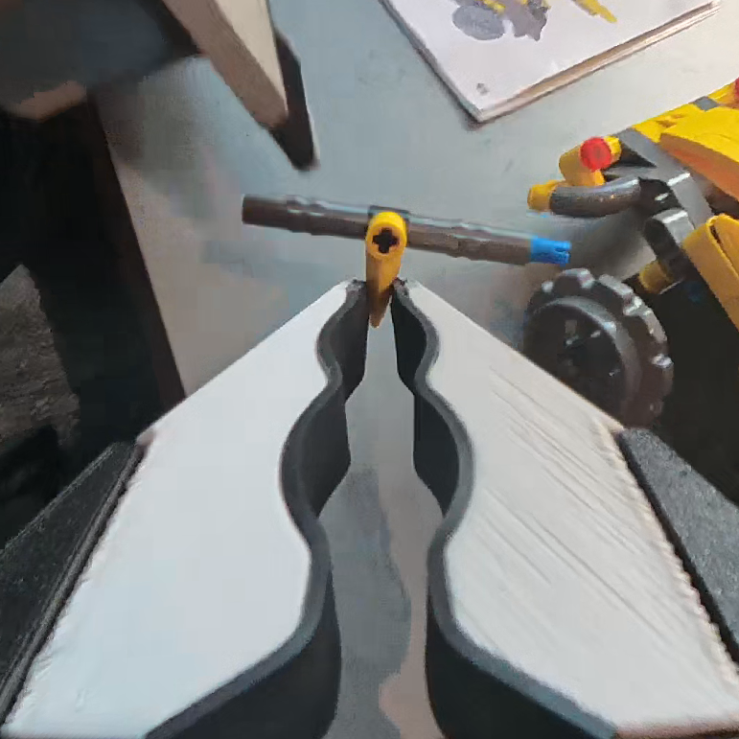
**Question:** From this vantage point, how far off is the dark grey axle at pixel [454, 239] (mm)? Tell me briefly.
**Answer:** Close to 153 millimetres.

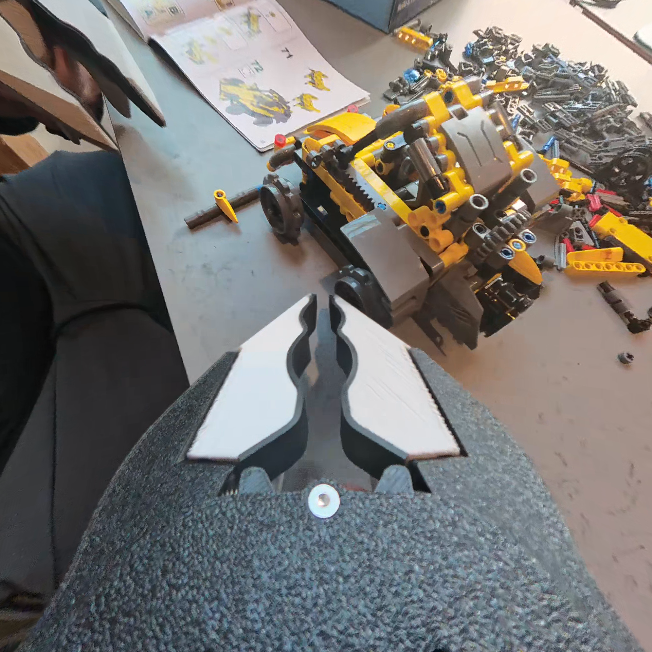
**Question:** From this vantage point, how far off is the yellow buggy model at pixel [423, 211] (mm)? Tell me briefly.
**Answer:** Close to 129 millimetres.

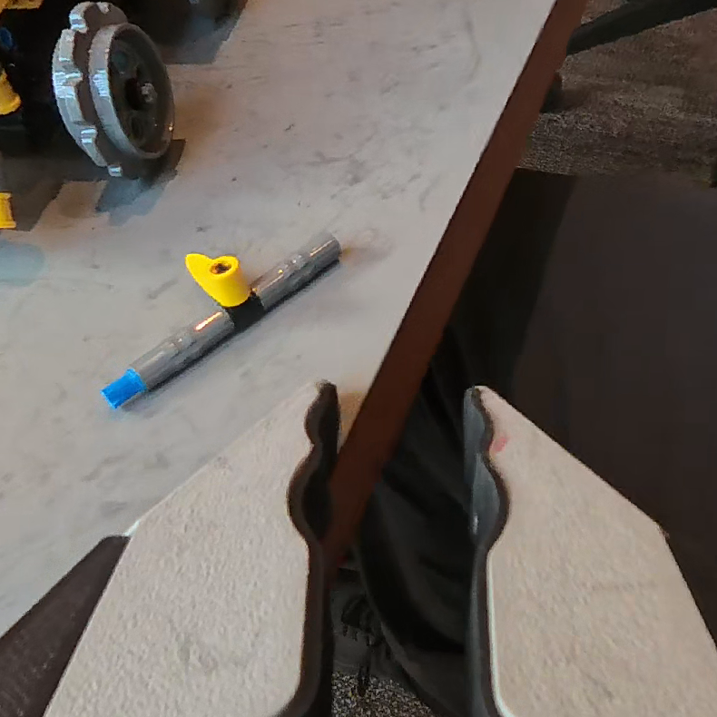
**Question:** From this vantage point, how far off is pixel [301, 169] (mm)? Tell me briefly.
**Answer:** Close to 208 millimetres.

